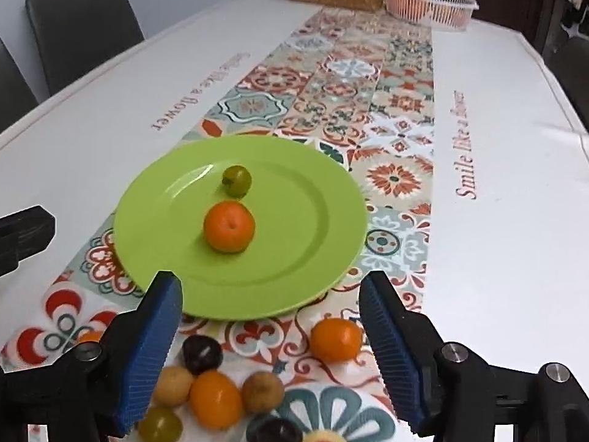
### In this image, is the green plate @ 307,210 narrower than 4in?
Nope.

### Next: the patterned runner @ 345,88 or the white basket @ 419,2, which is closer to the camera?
The patterned runner.

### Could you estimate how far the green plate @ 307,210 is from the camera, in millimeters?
343mm.

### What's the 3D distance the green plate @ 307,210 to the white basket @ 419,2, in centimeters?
72.9cm.

